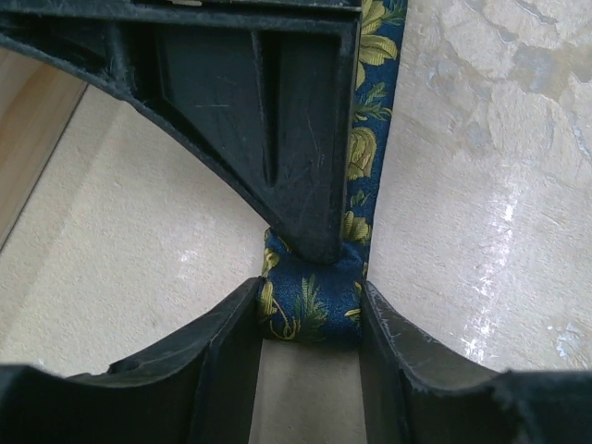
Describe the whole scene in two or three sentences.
A strip of dark blue fabric with a yellow and green floral pattern lies on a worn, pale surface, with its near end between two black gripper fingers. A black, ribbed plastic piece with a tapered end rests over part of the fabric. A bit of light wood is visible at the left edge.
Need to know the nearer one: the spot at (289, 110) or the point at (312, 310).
spot at (289, 110)
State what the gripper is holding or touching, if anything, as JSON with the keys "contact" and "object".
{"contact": true, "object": "folded end of a patterned fabric strip"}
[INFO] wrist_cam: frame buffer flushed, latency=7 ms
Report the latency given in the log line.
7 ms
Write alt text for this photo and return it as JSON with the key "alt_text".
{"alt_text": "Black gripper fingers on either side of a dark blue floral fabric strip, beside a black plastic piece on a pale, worn surface"}
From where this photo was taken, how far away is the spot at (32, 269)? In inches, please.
6.7
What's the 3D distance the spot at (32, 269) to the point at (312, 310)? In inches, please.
4.7
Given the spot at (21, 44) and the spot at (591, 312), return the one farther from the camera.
spot at (591, 312)
